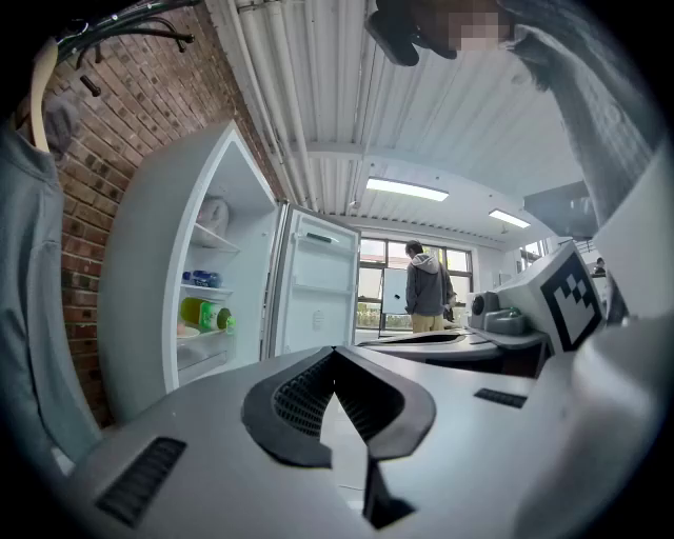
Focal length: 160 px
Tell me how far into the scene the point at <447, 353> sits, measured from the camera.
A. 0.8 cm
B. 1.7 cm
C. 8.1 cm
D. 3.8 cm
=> C.
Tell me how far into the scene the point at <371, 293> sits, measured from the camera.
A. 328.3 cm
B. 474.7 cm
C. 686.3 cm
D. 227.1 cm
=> A.
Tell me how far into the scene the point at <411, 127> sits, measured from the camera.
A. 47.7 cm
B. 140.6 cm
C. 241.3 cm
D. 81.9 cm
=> B.
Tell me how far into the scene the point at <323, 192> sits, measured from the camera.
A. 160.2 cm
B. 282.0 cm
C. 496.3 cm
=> B.
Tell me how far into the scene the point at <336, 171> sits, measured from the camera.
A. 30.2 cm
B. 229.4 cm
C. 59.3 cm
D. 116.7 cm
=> B.
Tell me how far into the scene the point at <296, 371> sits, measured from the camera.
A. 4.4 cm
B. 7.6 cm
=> B.
